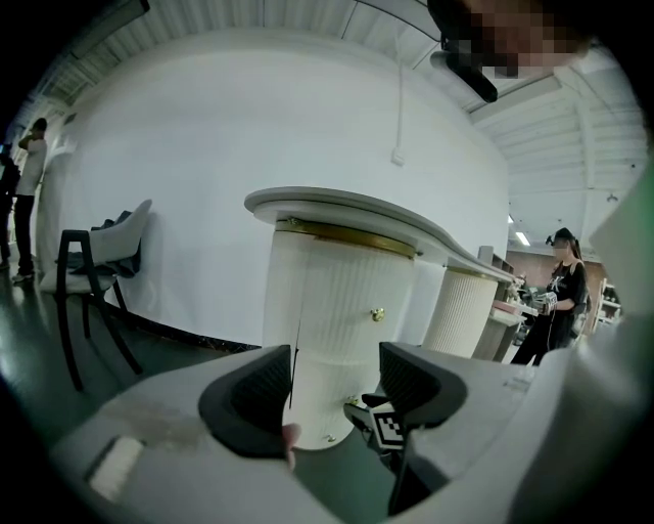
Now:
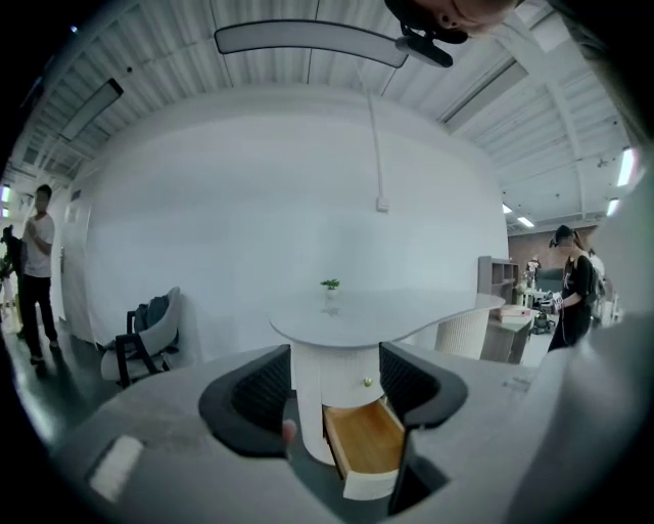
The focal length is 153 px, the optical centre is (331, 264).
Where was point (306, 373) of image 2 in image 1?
[282, 296]
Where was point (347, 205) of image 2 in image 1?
[362, 147]
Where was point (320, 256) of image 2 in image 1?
hidden
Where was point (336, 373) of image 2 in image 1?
[334, 295]
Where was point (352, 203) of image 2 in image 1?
[366, 146]
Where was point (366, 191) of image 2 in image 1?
[383, 141]
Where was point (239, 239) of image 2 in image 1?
[232, 157]
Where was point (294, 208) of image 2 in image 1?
[303, 135]
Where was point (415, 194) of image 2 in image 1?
[431, 161]
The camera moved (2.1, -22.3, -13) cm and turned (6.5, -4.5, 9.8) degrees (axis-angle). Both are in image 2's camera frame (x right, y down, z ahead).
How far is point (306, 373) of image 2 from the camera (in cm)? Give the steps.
Same point in image 1: (282, 296)
Lens distortion: too large to triangulate
Depth ~ 40.6 cm
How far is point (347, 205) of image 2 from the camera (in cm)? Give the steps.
Same point in image 1: (362, 147)
Lens distortion: too large to triangulate
Depth ~ 92.0 cm
